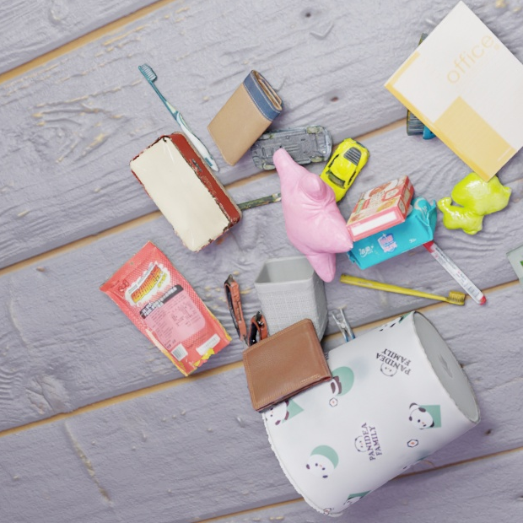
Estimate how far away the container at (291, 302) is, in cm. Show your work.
Edges: (273, 258), (273, 334)
True span across the view ≈ 11.5 cm
Apparent span = 334 - 258 = 76 px
Focal length ≈ 770 px
Distance = focal length * true span / apparent span = 770 * 11.5 / 76 = 116.5 cm
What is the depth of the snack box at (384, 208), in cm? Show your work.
Edges: (347, 222), (413, 194)
True span across the view ≈ 9.9 cm
Apparent span = sqrt((413 - 347)^2 + (222 - 194)^2) = 72 px
Distance = focal length * true span / apparent span = 770 * 9.9 / 72 = 105.9 cm
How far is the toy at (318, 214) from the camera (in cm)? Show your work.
Edges: (278, 149), (334, 279)
True span across the view ≈ 19.7 cm
Apparent span = sqrt((334 - 278)^2 + (279 - 149)^2) = 142 px
Distance = focal length * true span / apparent span = 770 * 19.7 / 142 = 106.8 cm
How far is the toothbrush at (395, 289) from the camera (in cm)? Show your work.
Edges: (339, 280), (466, 299)
True span across the view ≈ 19.4 cm
Apparent span = sqrt((466 - 339)^2 + (299 - 280)^2) = 128 px
Distance = focal length * true span / apparent span = 770 * 19.4 / 128 = 116.7 cm
